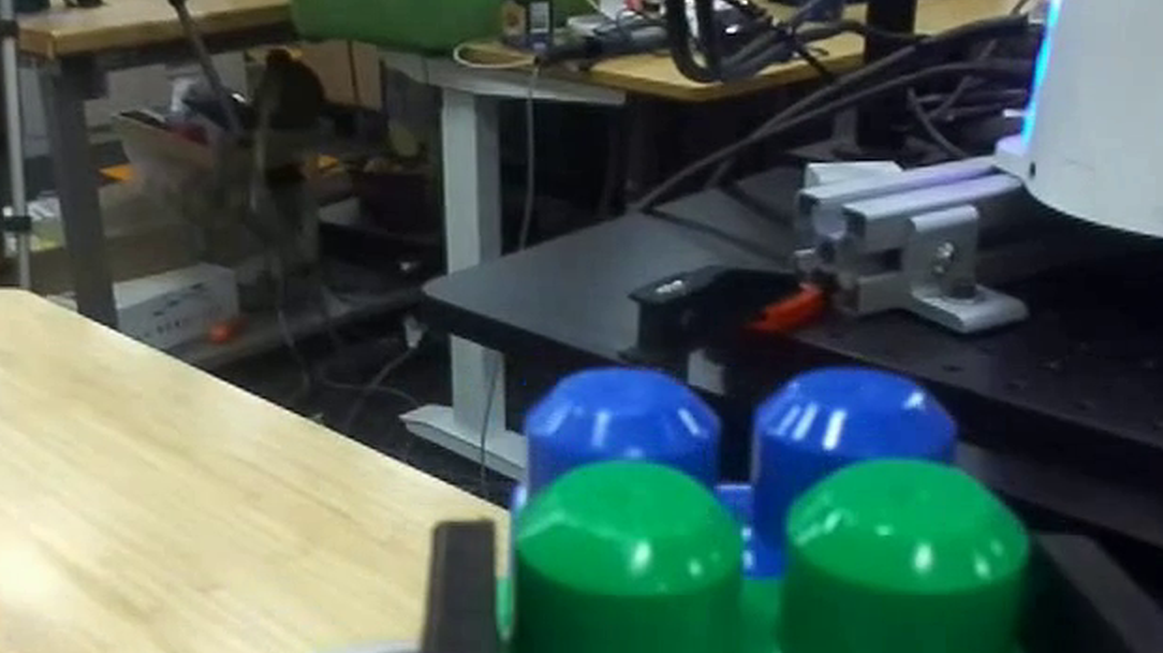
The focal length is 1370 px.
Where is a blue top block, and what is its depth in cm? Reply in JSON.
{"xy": [847, 418], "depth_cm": 17.2}
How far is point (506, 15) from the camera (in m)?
2.058
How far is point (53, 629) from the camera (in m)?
0.439
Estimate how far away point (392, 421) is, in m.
2.615
